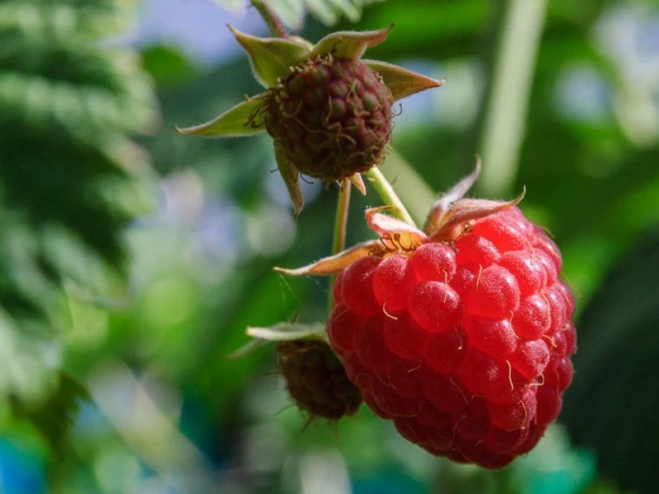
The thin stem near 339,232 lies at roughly 110 millimetres from the camera.
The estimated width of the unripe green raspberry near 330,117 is 10 millimetres.
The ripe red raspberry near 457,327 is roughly 19 millimetres across.
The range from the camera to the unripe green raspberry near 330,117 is 102 millimetres.
